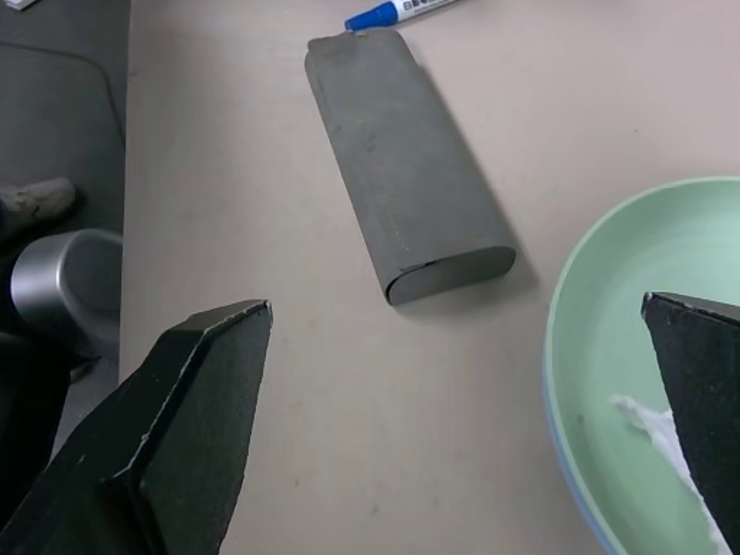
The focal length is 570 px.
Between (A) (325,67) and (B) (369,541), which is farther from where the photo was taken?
(A) (325,67)

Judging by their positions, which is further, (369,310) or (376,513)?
(369,310)

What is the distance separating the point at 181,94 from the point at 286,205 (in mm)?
101

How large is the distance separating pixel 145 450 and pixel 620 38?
1.200 ft

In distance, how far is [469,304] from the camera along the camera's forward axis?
24.6 cm

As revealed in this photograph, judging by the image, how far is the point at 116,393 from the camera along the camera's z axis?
7.2cm

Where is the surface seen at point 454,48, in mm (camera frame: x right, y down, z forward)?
(50, -136, 331)

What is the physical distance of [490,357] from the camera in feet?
0.77

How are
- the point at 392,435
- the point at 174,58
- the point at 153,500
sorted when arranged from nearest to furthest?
1. the point at 153,500
2. the point at 392,435
3. the point at 174,58

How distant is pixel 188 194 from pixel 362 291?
10.2cm

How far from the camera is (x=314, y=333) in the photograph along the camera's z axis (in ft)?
0.79

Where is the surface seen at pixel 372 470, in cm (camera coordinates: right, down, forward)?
(0.1, 7.2, 21.3)

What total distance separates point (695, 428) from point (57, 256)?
13.58 inches

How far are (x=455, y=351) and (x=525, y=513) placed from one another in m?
0.07

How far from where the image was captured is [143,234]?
0.27 metres

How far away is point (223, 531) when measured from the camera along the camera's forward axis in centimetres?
8.4

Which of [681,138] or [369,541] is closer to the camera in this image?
[369,541]

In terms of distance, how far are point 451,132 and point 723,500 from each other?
225 millimetres

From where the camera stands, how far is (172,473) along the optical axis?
67 mm

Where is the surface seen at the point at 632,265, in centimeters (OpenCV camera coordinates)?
(11.4, -0.5, 24.1)

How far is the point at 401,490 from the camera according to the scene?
0.21m

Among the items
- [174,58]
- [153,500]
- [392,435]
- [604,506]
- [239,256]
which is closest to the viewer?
[153,500]

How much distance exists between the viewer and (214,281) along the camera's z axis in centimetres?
25.6
